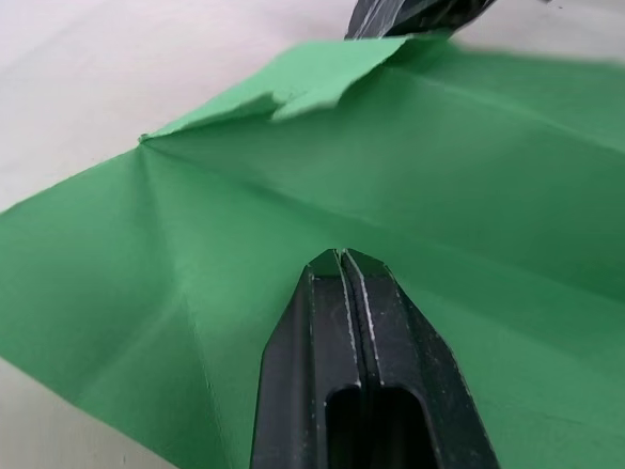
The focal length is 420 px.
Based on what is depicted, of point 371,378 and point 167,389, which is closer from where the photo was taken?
point 371,378

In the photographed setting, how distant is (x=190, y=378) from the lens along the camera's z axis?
0.274 feet

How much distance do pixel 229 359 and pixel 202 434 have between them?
0.015 meters

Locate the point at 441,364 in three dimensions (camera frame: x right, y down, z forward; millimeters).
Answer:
(19, 20, 63)

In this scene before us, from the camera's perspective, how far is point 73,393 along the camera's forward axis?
7.9cm

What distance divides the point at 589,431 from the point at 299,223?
0.251ft

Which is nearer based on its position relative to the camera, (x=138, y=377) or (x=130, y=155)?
(x=138, y=377)

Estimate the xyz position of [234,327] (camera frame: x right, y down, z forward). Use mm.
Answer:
(-17, 20, 92)

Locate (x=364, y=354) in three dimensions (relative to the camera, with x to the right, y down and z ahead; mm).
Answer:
(8, 17, 61)

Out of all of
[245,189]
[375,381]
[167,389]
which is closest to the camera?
[375,381]

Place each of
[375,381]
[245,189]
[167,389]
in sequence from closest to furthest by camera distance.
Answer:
[375,381], [167,389], [245,189]

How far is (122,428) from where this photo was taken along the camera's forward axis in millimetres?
77

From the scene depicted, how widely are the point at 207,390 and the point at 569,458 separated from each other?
0.071m

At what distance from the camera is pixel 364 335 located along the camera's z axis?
2.46 inches

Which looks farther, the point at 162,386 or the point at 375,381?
the point at 162,386

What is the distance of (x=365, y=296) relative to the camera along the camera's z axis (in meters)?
0.068

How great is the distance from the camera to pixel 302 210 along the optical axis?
10.9 centimetres

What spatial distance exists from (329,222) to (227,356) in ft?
0.136

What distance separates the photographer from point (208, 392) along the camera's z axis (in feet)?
0.270

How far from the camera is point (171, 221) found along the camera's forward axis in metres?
0.105

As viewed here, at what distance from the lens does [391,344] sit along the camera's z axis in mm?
61

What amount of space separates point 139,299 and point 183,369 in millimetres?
19

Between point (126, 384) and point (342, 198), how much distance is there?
0.064m
